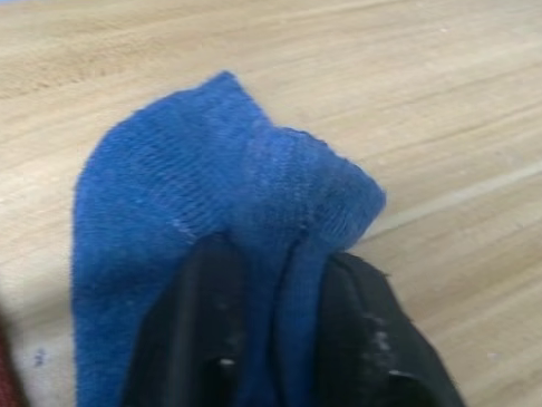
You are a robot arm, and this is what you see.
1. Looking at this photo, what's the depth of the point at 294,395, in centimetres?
approx. 7.9 centimetres
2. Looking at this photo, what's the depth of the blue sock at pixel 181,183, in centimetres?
approx. 9.7 centimetres
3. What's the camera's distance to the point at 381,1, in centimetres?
approx. 16.7 centimetres
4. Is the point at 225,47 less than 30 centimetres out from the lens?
yes
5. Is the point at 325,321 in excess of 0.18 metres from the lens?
no
